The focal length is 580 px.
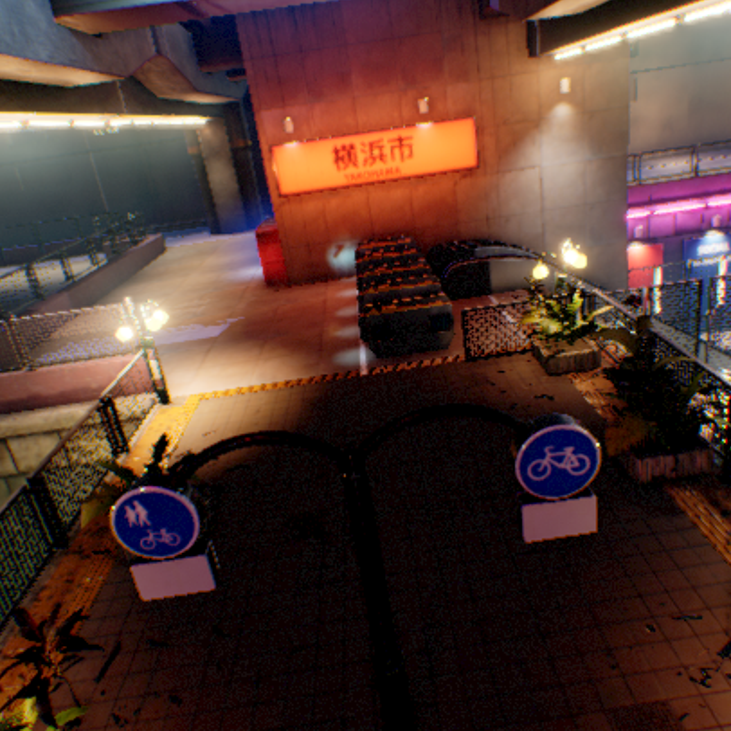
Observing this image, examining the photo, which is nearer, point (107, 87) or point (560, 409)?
point (560, 409)

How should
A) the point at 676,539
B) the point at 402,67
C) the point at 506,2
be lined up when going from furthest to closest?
the point at 402,67, the point at 506,2, the point at 676,539

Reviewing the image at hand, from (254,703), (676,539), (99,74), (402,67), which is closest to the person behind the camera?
(254,703)

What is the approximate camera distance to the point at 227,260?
26.4 m

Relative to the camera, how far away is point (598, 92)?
1820 centimetres

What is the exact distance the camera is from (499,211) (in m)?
19.7

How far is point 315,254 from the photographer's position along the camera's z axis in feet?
66.0

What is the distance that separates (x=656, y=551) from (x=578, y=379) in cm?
460

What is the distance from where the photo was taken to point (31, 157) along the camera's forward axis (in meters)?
41.4

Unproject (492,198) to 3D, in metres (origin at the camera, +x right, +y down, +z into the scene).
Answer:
(4.42, -5.83, 19.49)

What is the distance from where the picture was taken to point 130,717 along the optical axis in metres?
5.98

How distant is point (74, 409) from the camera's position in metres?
13.0

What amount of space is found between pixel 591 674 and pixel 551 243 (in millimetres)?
16951

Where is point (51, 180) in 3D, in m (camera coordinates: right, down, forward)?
(-23.01, -13.73, 42.38)

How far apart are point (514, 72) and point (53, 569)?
59.3 feet

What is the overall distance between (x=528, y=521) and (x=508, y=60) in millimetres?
17944

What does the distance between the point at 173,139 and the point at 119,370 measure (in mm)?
33642

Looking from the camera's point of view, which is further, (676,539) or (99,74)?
(99,74)

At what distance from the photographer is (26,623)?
4951mm

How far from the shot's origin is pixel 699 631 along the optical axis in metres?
5.78

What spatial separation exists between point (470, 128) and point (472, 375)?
1046 centimetres

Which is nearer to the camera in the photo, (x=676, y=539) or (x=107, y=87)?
(x=676, y=539)

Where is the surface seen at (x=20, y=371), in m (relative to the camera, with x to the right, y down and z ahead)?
(-7.72, 0.08, 13.24)
